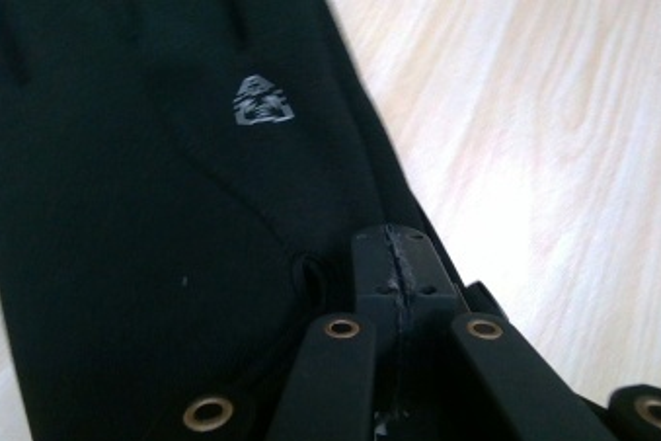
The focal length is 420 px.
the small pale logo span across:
0.015 m
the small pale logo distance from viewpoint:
0.119 m
